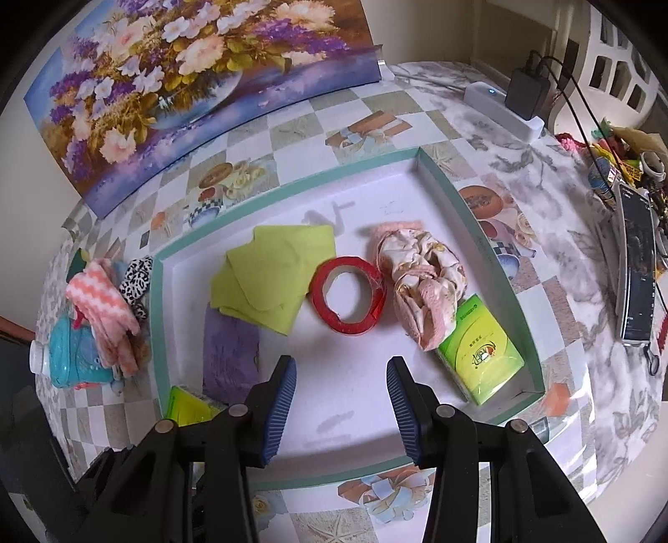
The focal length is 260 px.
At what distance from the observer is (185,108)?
0.851 feet

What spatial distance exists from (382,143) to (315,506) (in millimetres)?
358

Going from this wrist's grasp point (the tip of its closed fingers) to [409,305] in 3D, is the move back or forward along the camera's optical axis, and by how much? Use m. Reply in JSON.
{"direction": "forward", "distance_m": 0.021}

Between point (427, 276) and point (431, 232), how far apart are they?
61 millimetres

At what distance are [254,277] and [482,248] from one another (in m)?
0.174

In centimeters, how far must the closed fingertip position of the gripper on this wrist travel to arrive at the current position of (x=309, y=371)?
6.5

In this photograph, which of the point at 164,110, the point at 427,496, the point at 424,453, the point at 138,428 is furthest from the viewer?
the point at 164,110

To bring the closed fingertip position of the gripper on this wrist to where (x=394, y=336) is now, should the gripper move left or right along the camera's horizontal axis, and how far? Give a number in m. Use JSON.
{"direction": "right", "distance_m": 0.040}

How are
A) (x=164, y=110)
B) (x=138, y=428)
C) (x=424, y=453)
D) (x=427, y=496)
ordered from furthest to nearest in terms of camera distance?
(x=164, y=110)
(x=138, y=428)
(x=427, y=496)
(x=424, y=453)

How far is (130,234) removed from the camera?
29.1 centimetres

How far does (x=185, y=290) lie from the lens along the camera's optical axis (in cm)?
23.1

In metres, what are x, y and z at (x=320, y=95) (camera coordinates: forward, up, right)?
(0.300, 0.299, -0.027)

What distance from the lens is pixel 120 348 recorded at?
20.2cm

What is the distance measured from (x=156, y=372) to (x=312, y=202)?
0.707 ft

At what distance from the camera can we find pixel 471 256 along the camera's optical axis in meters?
0.186

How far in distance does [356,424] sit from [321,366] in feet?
0.167

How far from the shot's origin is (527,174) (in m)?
0.206

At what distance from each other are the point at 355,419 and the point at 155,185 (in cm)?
44.1

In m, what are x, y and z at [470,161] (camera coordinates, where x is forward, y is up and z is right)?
(0.222, 0.143, 0.141)

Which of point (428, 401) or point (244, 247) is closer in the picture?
point (428, 401)

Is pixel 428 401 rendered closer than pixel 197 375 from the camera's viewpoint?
Yes

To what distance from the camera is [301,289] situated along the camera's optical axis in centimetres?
18.9

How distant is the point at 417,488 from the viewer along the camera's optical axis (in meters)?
0.145

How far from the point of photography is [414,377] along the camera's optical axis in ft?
0.565

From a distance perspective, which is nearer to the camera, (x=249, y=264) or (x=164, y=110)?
(x=249, y=264)

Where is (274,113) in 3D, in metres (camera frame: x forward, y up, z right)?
(0.305, 0.269, -0.095)

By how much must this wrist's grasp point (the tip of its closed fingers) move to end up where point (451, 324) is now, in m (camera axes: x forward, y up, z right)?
(0.010, 0.019, 0.065)
